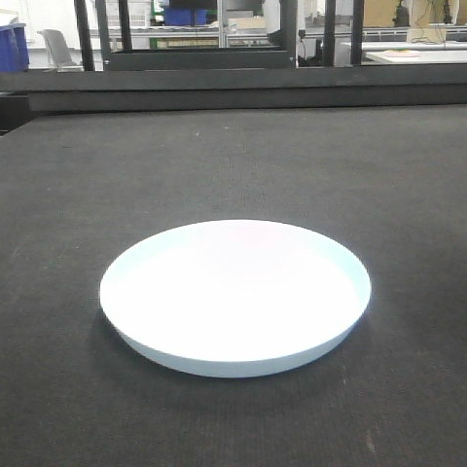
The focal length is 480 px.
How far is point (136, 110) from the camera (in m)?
1.010
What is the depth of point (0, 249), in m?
0.431
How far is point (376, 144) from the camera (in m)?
0.729
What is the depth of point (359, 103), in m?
0.991
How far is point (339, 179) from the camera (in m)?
0.588
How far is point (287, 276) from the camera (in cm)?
36.6
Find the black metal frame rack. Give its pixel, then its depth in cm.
(128, 58), 175.5 cm
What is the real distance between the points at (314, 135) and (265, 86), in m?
0.263
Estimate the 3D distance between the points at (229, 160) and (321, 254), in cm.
32.3
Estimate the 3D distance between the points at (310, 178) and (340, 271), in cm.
25.4
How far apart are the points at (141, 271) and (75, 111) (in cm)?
76.8
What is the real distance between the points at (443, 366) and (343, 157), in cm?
43.9
